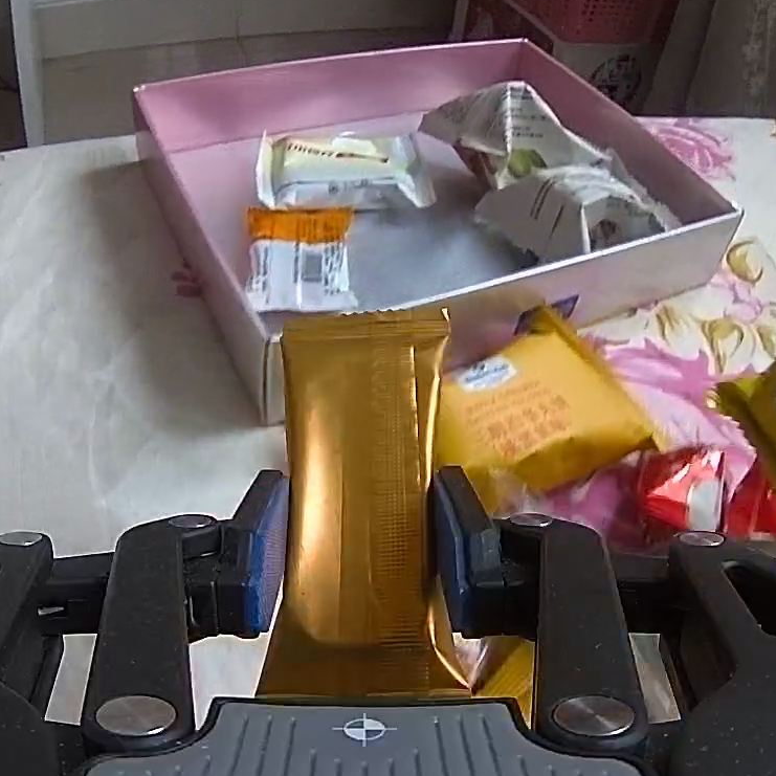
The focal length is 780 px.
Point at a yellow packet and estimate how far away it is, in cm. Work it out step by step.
Location: (538, 413)
Opposite edges: (483, 360), (572, 481)
Apparent span = √((572 - 483)² + (481 - 360)²) = 150 px
Physical span ≈ 5.3 cm
Distance from the camera = focal length × physical span / apparent span = 780 × 5.3 / 150 = 27.6 cm
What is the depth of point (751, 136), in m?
0.53
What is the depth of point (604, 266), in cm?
32.0
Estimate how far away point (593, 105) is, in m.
0.43
